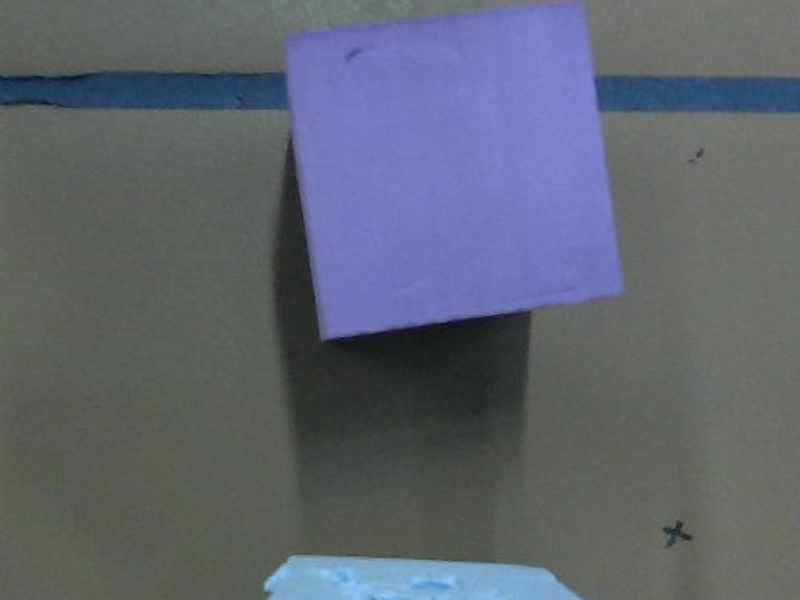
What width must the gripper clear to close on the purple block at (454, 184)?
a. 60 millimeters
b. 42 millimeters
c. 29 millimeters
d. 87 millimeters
a
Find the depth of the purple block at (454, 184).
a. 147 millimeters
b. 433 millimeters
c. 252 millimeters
a
